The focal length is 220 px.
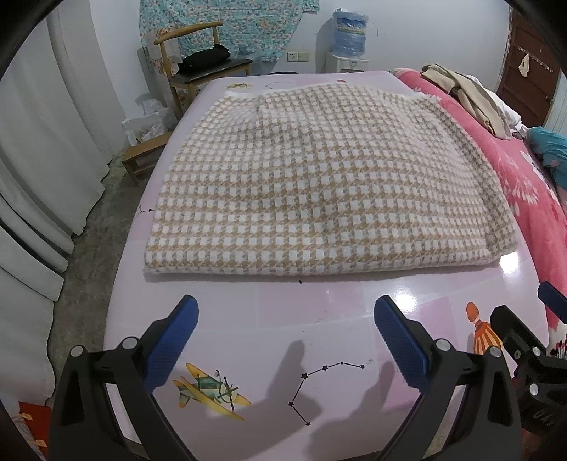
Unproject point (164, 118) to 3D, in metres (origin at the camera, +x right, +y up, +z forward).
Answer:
(-0.777, 0.787, 1.109)

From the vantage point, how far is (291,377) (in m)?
0.141

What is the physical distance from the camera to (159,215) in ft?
0.639

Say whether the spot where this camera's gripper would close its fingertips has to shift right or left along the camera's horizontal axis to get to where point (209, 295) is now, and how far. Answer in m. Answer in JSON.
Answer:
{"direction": "left", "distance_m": 0.064}

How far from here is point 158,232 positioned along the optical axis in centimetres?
18.5

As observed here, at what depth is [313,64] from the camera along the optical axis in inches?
50.24

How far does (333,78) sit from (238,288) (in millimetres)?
560

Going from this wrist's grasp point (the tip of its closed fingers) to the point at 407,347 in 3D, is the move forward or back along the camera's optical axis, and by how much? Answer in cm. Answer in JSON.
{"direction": "back", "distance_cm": 6.0}

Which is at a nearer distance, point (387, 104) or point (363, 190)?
point (363, 190)

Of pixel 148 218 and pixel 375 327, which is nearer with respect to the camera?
pixel 375 327

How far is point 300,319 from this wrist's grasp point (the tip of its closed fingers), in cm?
4.6

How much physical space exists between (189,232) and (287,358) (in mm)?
138

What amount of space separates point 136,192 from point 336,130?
1.072 metres

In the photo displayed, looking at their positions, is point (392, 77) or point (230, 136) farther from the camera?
point (392, 77)

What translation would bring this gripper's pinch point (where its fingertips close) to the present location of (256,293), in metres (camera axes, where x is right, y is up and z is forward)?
(-0.022, -0.011, 0.046)

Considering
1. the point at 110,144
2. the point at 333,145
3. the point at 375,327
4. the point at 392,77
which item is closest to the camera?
the point at 375,327

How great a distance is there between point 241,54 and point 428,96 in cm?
146.9

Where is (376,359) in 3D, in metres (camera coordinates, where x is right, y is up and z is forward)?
(0.073, -0.094, 0.140)

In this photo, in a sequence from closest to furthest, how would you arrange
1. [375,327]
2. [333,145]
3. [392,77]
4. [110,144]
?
[375,327], [333,145], [392,77], [110,144]

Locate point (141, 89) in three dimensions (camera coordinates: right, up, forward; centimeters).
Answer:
(-103.9, 109.4, 105.3)

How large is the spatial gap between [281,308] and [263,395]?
73 mm

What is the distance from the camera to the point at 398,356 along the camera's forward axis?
0.078 meters

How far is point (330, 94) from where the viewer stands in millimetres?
258

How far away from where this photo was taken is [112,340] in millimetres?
159

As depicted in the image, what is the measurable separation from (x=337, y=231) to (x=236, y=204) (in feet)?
0.321

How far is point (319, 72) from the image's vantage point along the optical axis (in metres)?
1.333

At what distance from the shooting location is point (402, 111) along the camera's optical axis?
0.828 feet
